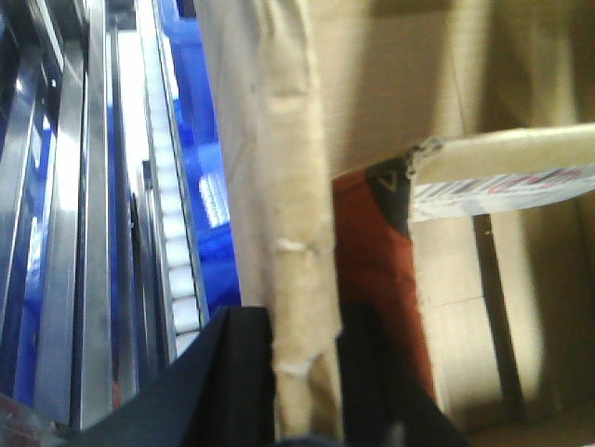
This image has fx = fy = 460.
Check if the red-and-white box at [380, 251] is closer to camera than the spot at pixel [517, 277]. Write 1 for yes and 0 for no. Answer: 1
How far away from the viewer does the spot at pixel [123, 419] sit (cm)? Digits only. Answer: 6.6
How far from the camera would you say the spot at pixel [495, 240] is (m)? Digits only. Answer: 0.294
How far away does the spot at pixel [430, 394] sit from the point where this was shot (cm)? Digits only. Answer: 8.1
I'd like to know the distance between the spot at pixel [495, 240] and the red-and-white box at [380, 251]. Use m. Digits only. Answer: 0.228
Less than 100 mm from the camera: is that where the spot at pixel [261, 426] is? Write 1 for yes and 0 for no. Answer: 1
